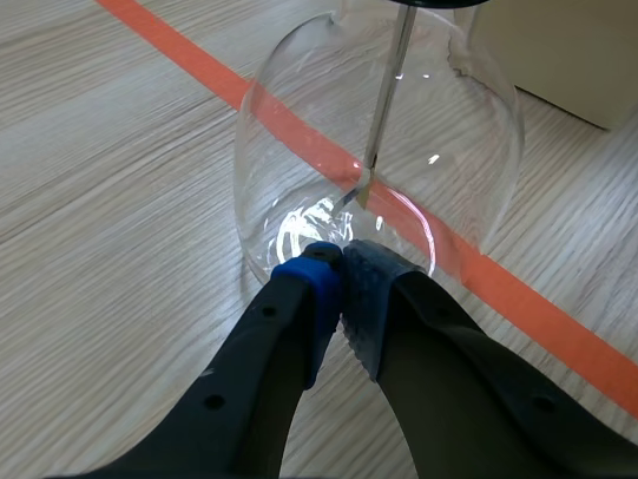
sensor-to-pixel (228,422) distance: 0.063 metres
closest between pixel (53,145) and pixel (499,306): pixel (499,306)
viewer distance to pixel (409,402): 0.098 metres
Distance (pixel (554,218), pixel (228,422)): 0.198 metres
